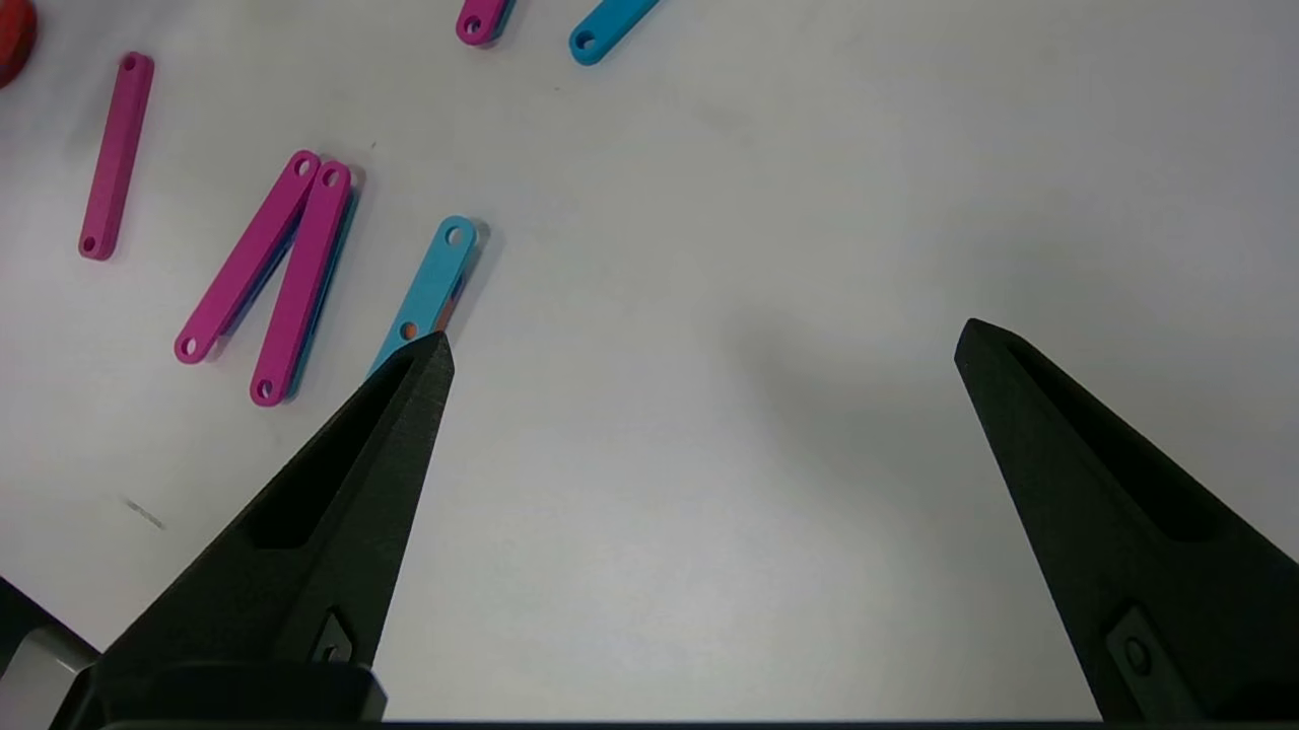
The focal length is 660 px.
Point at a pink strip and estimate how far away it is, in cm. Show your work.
Location: (133, 84)
Opposite edges: (93, 259), (139, 54)
Size in pixels = sqrt((139 - 93)^2 + (259 - 54)^2) = 210 px
Actual size ≈ 12.7 cm
Distance = focal length * actual size / size in pixels = 660 * 12.7 / 210 = 39.9 cm
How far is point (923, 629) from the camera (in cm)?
24.6
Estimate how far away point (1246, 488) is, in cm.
22.8
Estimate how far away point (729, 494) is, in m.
0.272
